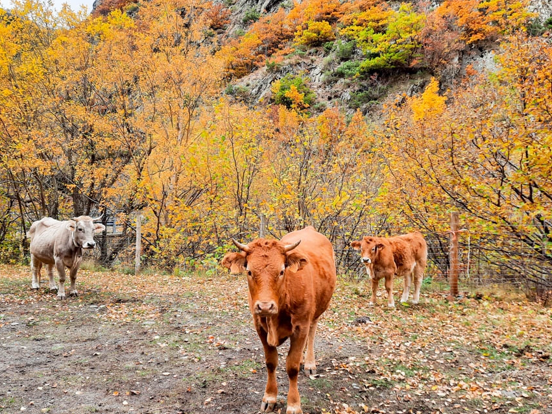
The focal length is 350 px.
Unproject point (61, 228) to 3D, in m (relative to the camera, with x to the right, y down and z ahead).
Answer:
(-5.63, 0.56, 9.08)

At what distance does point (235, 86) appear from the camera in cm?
4618

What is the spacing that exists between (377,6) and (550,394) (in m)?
54.2

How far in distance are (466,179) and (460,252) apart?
209 cm

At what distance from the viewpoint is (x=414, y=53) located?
40.8 meters

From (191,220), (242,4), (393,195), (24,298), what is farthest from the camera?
(242,4)

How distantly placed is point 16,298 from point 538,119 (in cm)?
1324

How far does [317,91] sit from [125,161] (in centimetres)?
3286

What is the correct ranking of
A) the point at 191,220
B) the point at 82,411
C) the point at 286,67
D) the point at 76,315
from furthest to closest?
the point at 286,67, the point at 191,220, the point at 76,315, the point at 82,411

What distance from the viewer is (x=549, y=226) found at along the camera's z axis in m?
8.57

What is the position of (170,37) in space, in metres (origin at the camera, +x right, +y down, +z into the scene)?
(-4.45, -7.13, 14.85)

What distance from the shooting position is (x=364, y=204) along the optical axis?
11.5 m

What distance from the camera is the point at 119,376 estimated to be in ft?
14.3

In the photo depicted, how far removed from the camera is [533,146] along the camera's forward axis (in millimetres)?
7932

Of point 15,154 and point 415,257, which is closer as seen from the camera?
point 415,257

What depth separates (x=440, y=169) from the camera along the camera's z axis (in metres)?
9.87

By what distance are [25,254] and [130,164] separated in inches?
257

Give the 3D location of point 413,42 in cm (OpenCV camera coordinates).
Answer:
(1587, -1896, 4081)

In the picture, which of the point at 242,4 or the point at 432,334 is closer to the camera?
the point at 432,334

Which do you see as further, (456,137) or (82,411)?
(456,137)

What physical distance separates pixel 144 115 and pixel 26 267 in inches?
319

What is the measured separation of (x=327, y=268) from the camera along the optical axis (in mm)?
4577

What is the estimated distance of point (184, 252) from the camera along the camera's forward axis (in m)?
13.3
